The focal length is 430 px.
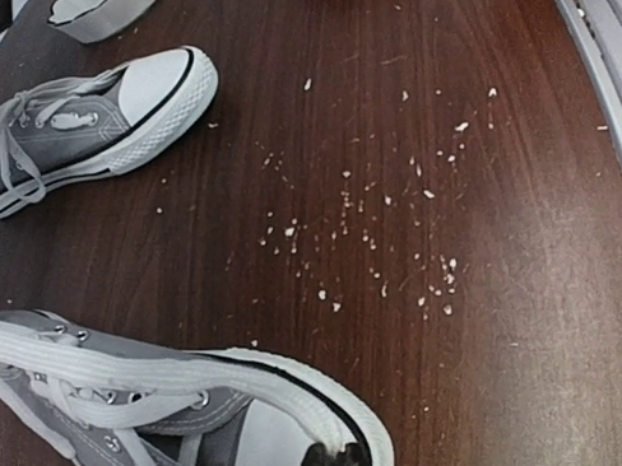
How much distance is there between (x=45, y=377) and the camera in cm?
15.4

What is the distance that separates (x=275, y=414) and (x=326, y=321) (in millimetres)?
65

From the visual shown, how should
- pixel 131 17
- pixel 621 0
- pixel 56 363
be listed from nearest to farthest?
pixel 56 363 < pixel 621 0 < pixel 131 17

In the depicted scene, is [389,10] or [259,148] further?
[389,10]

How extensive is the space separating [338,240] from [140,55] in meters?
0.26

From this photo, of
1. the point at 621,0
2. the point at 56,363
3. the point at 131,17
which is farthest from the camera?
the point at 131,17

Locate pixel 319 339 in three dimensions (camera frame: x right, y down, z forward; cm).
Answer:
(0.4, 5.1, 20.1)

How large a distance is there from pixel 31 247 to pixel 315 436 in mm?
271

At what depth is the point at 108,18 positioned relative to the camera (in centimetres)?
35.1

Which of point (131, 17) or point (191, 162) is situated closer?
point (191, 162)

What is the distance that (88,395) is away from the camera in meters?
0.15

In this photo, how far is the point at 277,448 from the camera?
0.465 ft

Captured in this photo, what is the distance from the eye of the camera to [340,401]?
155 millimetres

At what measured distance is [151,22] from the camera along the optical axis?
0.36m

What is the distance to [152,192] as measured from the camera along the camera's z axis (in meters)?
0.27

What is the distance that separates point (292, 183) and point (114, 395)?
0.15 metres

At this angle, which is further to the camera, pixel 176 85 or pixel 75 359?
pixel 176 85

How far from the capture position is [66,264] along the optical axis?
0.27 metres

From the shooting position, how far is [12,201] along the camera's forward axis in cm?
29.4

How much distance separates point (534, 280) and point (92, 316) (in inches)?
9.96

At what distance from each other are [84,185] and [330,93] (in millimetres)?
193

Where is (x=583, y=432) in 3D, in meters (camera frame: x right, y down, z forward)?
(0.120, 0.089, 0.149)

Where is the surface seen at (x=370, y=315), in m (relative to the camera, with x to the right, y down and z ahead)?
(0.028, 0.039, 0.199)
